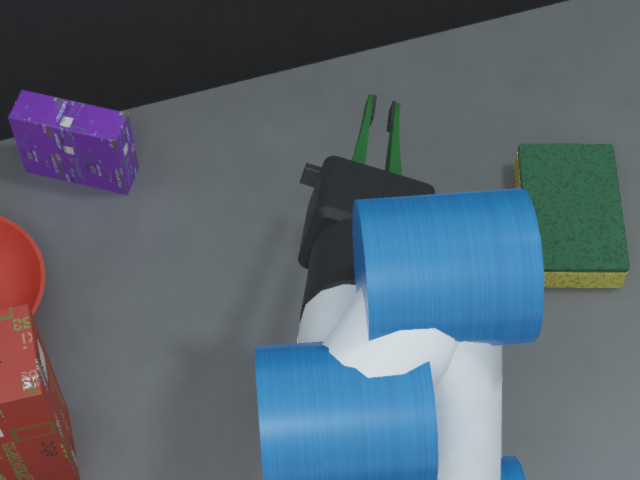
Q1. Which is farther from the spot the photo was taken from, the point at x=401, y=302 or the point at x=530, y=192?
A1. point at x=530, y=192

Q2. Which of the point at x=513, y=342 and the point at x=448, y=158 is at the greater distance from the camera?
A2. point at x=448, y=158

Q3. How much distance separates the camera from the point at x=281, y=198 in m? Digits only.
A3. 1.033

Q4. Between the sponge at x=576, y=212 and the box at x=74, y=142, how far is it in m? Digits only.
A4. 0.378

